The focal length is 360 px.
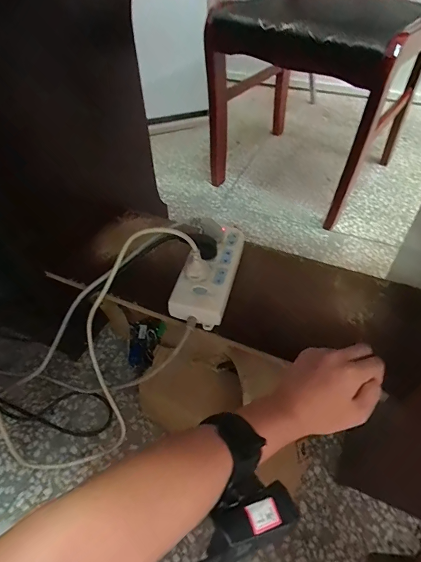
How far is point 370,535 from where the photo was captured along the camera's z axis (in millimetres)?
518

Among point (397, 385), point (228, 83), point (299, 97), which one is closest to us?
point (397, 385)

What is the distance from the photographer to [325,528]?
528 millimetres

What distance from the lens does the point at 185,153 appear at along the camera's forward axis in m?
1.232

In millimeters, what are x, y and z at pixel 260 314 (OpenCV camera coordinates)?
(82, 55, 586)

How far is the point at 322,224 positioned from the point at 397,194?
0.294 m

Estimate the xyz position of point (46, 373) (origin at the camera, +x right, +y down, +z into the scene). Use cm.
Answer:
(-31.7, 18.0, 69.6)

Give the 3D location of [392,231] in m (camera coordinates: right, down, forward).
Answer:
(0.494, -0.136, 0.975)

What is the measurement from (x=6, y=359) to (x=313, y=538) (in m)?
0.619

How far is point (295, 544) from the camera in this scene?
51.6cm

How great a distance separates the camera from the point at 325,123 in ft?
4.584

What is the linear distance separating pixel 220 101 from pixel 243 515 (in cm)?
96.6

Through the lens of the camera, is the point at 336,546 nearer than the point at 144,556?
No

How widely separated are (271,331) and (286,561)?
319 mm

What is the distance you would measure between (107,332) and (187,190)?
22.40 inches

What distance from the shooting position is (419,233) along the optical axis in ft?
2.040

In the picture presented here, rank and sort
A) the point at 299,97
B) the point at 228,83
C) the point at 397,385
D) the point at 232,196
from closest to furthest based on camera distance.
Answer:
the point at 397,385 < the point at 228,83 < the point at 232,196 < the point at 299,97

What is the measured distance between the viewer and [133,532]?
8.06 inches

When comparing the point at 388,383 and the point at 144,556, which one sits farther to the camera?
the point at 388,383

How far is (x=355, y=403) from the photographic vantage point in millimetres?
337

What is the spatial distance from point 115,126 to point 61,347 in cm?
41.8

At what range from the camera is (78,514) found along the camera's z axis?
190mm

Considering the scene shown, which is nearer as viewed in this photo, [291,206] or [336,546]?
[336,546]
